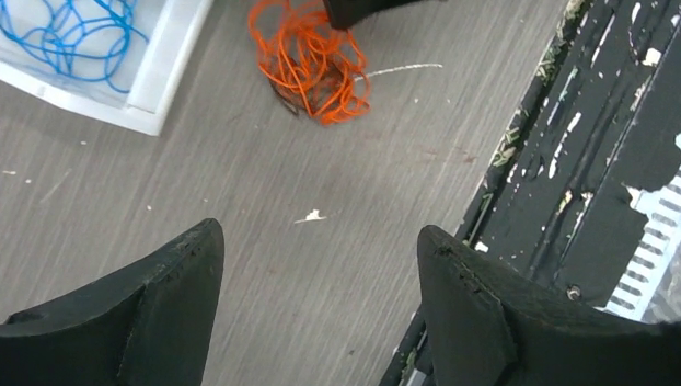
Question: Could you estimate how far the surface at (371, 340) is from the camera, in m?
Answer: 0.359 meters

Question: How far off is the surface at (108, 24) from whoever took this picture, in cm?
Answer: 34.4 centimeters

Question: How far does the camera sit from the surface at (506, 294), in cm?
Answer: 8.8 centimeters

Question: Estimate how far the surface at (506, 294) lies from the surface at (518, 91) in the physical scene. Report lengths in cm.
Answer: 28.5 centimeters

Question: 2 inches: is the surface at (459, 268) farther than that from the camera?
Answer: Yep

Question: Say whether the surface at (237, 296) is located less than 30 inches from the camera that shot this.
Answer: Yep

